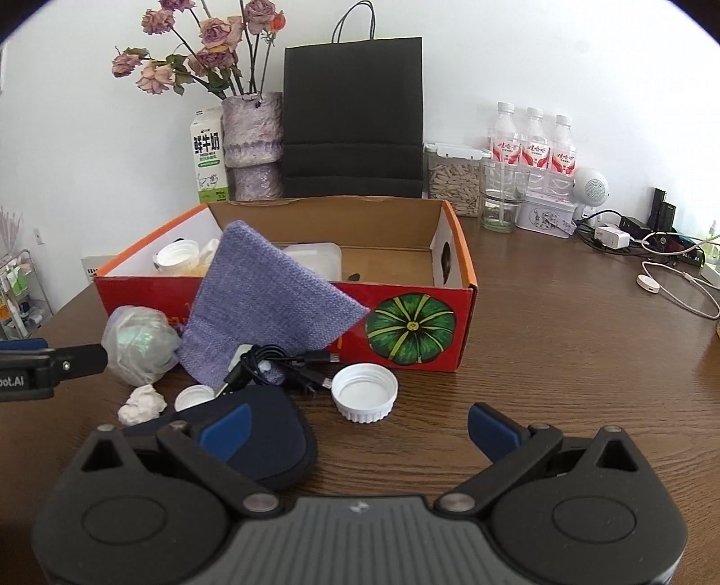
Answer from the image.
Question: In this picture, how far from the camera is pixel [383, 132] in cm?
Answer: 50 cm.

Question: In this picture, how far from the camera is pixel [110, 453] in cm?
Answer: 7 cm.

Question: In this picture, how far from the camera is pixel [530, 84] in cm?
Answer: 46 cm.

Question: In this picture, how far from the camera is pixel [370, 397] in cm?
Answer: 20 cm.

